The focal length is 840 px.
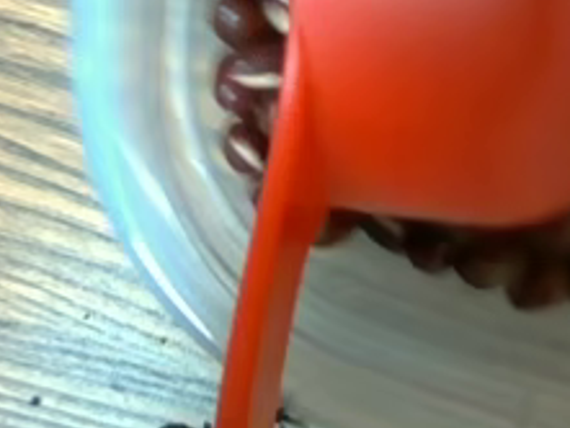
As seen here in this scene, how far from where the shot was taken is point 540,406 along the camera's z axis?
0.553 feet

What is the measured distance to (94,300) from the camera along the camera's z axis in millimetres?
178

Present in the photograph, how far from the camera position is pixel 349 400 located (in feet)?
0.578

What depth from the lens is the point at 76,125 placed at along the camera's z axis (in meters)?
0.162

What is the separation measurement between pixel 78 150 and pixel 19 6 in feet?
0.098

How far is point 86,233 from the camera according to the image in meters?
0.172

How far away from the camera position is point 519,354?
165mm

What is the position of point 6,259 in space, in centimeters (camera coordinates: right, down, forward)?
(-6.0, 1.0, 17.8)

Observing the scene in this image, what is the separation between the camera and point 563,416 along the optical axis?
0.553ft

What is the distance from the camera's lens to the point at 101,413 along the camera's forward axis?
0.623 ft

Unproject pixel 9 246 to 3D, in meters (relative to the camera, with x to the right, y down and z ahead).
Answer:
(-0.059, 0.007, 0.176)

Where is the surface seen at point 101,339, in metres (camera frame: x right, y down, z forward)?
(-0.040, 0.027, 0.182)

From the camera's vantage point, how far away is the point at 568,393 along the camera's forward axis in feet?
0.546
